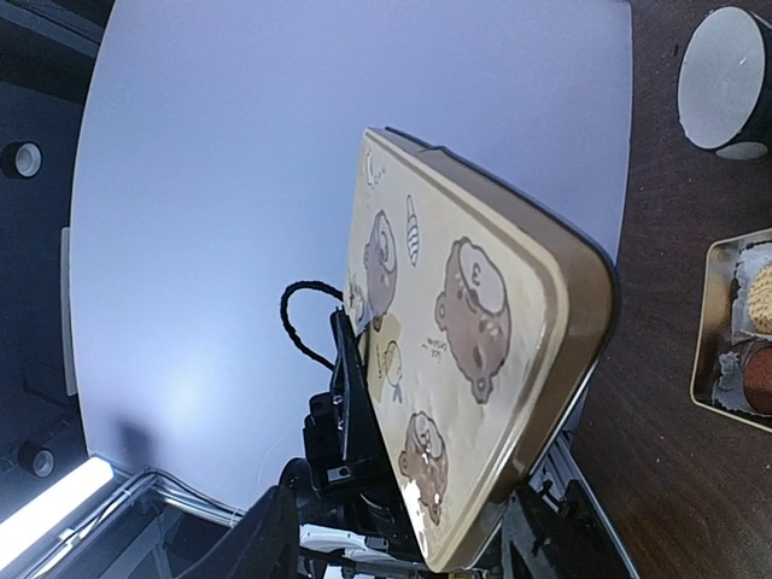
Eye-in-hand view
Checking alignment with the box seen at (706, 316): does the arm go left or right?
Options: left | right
right
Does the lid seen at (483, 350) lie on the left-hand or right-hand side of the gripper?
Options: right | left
right
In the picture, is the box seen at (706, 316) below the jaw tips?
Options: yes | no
no
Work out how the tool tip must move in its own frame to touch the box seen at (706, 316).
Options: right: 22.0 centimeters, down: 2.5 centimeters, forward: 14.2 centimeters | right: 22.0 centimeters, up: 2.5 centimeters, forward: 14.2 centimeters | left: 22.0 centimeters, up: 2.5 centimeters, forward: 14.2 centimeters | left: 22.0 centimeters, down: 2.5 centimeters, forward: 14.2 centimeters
right: 22.0 centimeters, down: 2.5 centimeters, forward: 14.2 centimeters
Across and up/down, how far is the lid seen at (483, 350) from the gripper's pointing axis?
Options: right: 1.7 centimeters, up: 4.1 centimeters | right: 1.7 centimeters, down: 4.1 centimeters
right: 1.7 centimeters, up: 4.1 centimeters
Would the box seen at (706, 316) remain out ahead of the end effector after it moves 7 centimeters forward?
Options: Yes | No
Yes
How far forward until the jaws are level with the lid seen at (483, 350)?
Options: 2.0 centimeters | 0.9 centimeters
0.9 centimeters
